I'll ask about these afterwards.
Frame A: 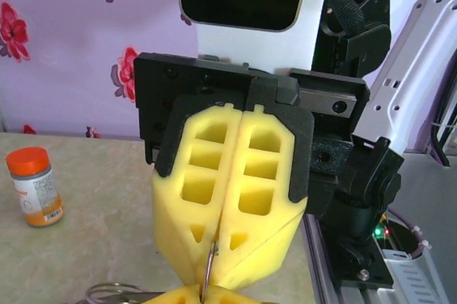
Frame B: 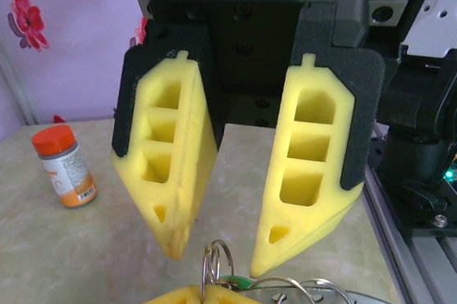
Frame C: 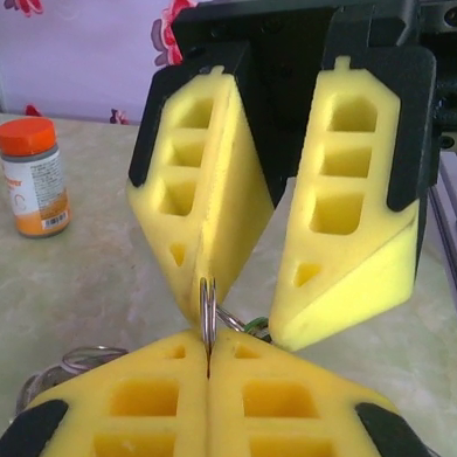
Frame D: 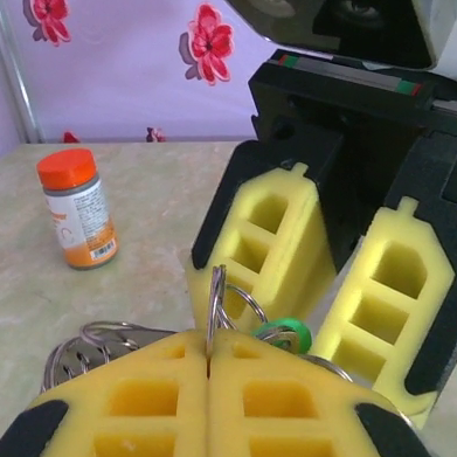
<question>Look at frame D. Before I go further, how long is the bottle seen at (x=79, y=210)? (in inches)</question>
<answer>about 4.5 in</answer>
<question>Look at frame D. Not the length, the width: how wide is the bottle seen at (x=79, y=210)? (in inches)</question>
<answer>about 2.0 in</answer>
